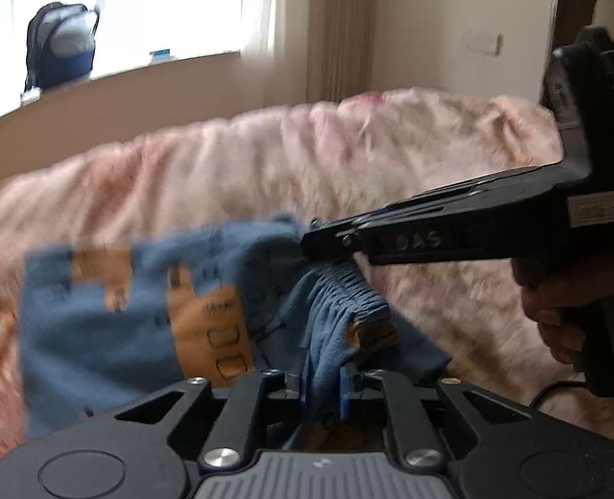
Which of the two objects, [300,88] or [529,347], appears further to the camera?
[300,88]

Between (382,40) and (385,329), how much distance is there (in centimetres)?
169.5

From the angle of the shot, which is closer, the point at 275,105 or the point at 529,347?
the point at 529,347

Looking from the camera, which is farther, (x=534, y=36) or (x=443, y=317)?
(x=534, y=36)

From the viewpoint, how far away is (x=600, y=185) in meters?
0.083

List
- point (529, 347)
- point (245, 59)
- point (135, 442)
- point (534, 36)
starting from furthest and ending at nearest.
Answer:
point (245, 59)
point (534, 36)
point (529, 347)
point (135, 442)

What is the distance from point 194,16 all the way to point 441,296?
2.135 metres

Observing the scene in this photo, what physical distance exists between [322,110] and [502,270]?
31.8 centimetres

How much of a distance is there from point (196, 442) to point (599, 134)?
0.153 metres

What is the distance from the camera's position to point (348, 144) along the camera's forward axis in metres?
0.372

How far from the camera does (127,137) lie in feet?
4.502

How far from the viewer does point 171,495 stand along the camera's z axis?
44 millimetres

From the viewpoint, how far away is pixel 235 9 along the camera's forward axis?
1667 mm

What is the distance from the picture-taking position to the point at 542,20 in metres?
0.714

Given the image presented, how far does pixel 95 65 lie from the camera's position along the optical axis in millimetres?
1365

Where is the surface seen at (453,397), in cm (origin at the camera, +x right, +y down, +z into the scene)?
(3.7, 3.7, 7.6)

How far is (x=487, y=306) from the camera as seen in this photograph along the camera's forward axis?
21.7 cm

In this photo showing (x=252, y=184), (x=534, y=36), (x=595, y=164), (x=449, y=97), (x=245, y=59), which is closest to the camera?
(x=595, y=164)

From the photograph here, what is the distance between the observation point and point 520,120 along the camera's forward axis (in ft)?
1.760

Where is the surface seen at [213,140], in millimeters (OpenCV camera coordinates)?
(-104, -122, 360)

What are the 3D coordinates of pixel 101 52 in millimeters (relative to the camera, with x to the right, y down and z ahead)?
(-1178, -1137, 1457)

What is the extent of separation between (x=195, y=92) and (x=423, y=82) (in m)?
1.021

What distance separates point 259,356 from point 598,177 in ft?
0.545
